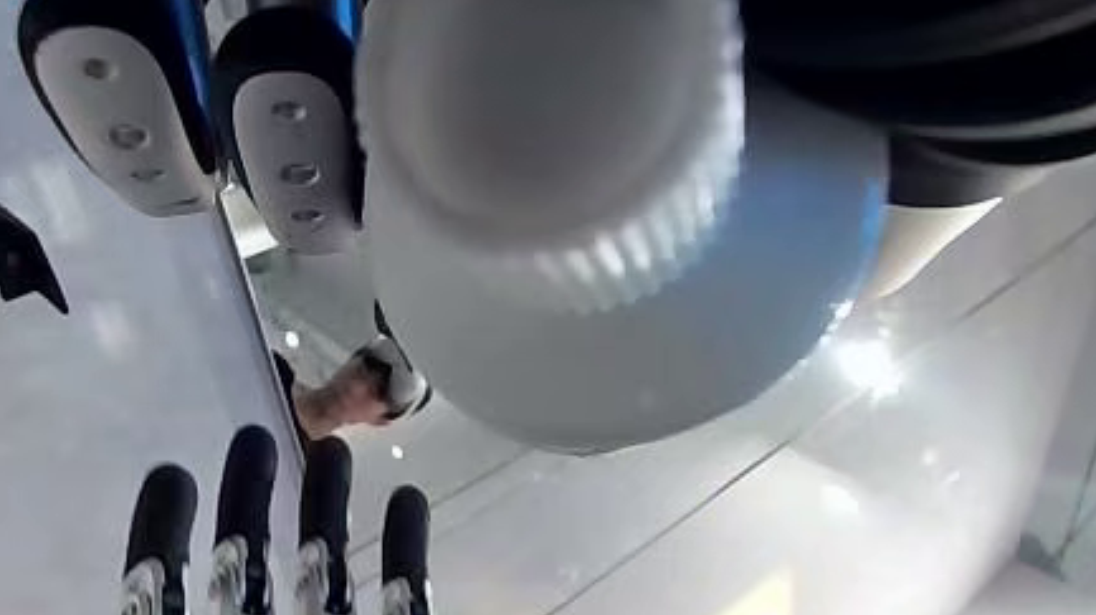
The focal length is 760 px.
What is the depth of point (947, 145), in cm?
6.4
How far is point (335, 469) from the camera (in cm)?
21.3
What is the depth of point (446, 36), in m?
0.063
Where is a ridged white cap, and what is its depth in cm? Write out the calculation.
Position in the image: (550, 92)
Edges: (358, 94), (742, 94)
Apparent size = 742 − 358 = 384 px
Actual size ≈ 3.3 cm
Depth = focal length × actual size / apparent size = 760 × 3.3 / 384 = 6.5 cm
